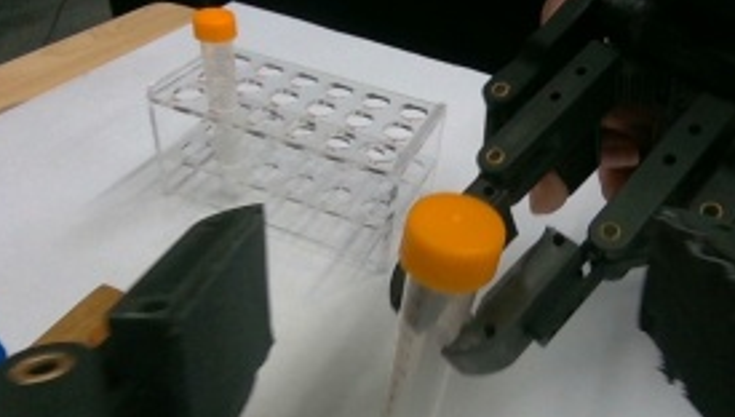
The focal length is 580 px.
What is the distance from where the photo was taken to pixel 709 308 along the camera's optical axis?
7.7 centimetres

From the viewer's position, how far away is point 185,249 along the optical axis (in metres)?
0.087

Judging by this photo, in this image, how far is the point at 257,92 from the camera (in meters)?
0.346

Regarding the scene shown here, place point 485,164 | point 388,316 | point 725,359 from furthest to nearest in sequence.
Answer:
point 388,316 → point 485,164 → point 725,359

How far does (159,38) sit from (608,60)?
482 millimetres

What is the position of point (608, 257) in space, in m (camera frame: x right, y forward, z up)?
(0.056, 0.130, -0.011)

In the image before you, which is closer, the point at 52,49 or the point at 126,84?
the point at 126,84

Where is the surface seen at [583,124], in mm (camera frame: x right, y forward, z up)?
(64, 168, 25)

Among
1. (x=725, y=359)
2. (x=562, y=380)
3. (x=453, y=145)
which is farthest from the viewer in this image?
(x=453, y=145)

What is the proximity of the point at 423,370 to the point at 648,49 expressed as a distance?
107mm

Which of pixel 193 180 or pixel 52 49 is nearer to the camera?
pixel 193 180

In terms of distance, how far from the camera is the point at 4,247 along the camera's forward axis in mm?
332

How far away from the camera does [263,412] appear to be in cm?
26.2

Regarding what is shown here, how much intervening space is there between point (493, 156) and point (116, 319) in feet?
0.370

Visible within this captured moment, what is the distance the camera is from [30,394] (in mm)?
64

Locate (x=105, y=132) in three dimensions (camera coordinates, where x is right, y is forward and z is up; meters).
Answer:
(-0.186, 0.427, 0.054)

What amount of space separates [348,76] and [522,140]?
377 millimetres

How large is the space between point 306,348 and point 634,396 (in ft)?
0.546

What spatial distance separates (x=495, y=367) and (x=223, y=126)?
0.238 meters

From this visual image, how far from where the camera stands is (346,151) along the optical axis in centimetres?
30.9

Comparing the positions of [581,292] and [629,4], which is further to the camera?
[629,4]

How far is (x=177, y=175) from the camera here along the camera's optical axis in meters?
0.386

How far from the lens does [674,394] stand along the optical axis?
281mm
